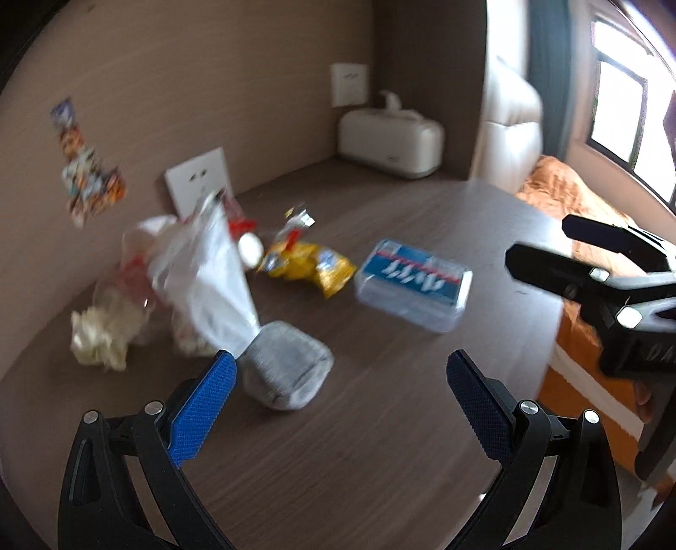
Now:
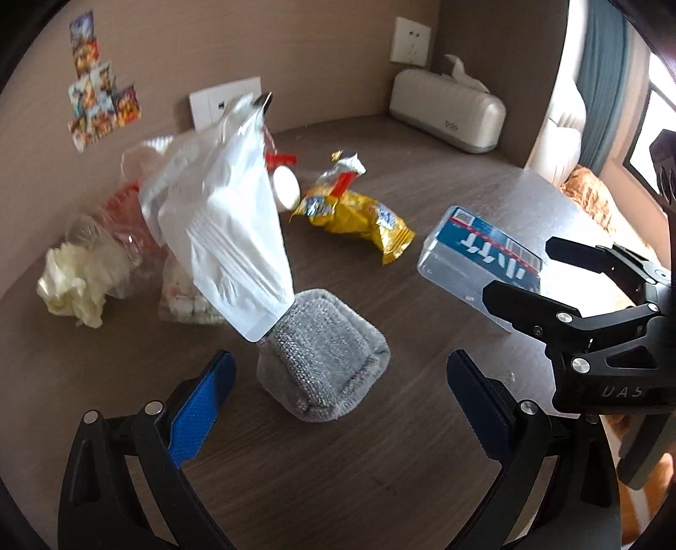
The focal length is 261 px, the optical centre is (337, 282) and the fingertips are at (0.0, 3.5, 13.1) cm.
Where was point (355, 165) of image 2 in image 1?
[304, 219]
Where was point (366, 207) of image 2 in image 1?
[311, 255]
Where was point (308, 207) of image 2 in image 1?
[267, 264]
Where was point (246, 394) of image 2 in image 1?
[239, 400]
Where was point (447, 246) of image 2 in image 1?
[375, 275]
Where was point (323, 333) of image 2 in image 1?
[279, 349]
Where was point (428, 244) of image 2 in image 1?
[360, 277]
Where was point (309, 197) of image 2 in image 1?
[269, 254]
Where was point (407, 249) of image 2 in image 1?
[348, 282]
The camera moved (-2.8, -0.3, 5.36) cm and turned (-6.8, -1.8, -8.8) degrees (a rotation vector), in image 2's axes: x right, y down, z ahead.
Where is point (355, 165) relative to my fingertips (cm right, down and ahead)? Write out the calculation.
Same point in image 1: (304, 219)
Lens distortion: too large to triangulate
Estimated depth: about 19.1 cm
Right of the camera: about 1.4 cm
Down from the camera: about -9.3 cm
From the fingertips = (right, down, depth) - fingertips = (1.4, -9.3, 19.1) - (0.0, 3.5, 13.1) = (1.4, -12.8, 6.0) cm
Between the fingers? no
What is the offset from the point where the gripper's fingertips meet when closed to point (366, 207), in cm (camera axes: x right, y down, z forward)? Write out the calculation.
Same point in image 1: (311, 255)
Lens distortion: small
With the camera's turn undone = (311, 255) rotated by (6.8, 1.8, 8.8) degrees = (326, 220)
Disparity in x = 326 - 366 = -40 px
Pixels from centre = 326 - 337 = -11 px
Depth = (focal length * move right - pixels from centre * move ahead) / disparity = (261 * (-2.8) - (-11) * 5.36) / (-40) = (-730.8 - (-58.96)) / (-40) = -671.84 / (-40) = 16.8 cm
Right of the camera: about 1.9 cm
Down from the camera: about -5.0 cm
From the fingertips = (right, down, depth) - fingertips = (1.9, -5.0, 16.8) - (0.0, 3.5, 13.1) = (1.9, -8.5, 3.7) cm
Between the fingers? no
